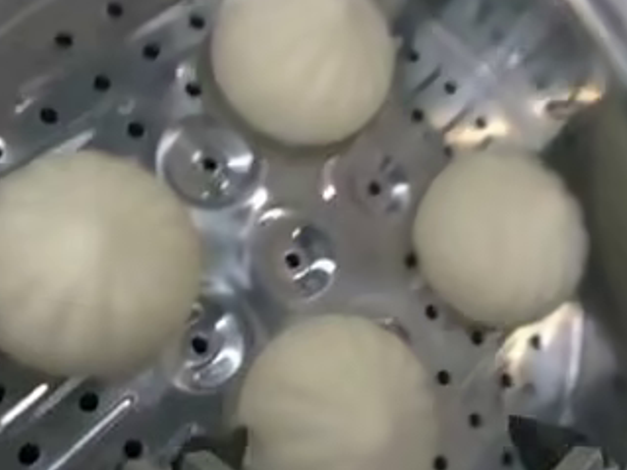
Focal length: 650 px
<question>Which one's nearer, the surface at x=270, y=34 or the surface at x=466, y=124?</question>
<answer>Closer: the surface at x=270, y=34</answer>
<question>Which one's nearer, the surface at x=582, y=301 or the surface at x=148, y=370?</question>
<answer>Closer: the surface at x=148, y=370</answer>
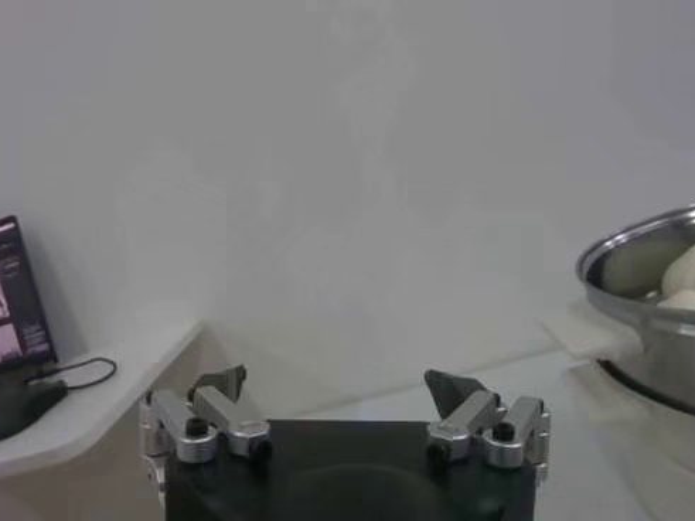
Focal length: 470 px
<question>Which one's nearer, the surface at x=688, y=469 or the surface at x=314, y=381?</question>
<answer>Closer: the surface at x=688, y=469</answer>
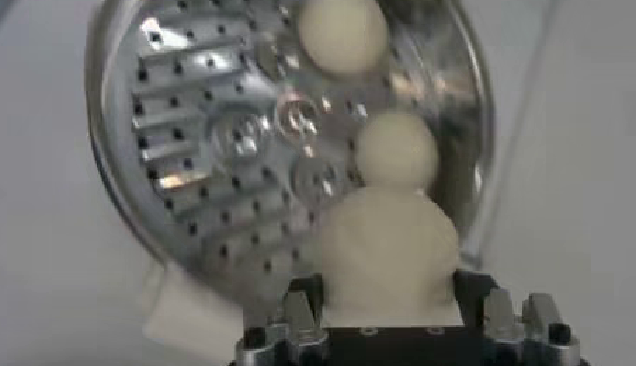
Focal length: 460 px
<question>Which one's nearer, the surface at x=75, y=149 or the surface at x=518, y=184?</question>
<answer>Closer: the surface at x=75, y=149</answer>
